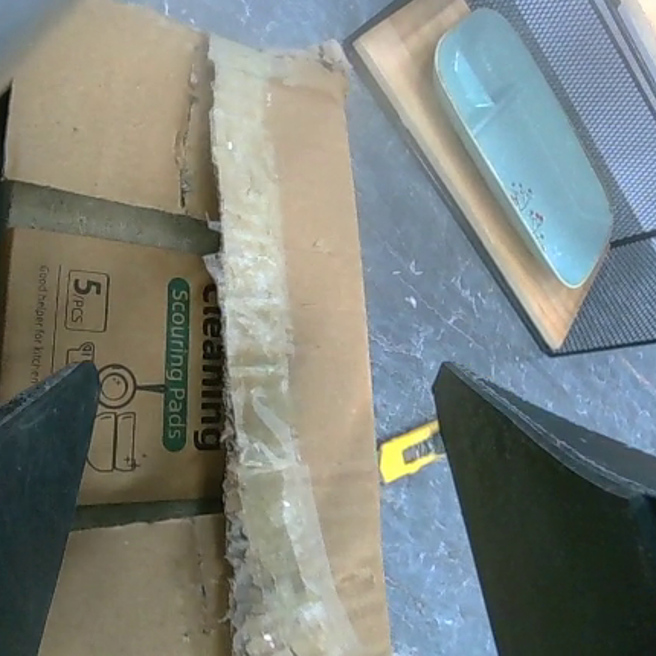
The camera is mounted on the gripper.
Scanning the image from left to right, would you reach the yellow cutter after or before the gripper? After.
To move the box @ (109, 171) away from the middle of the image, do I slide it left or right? Left.
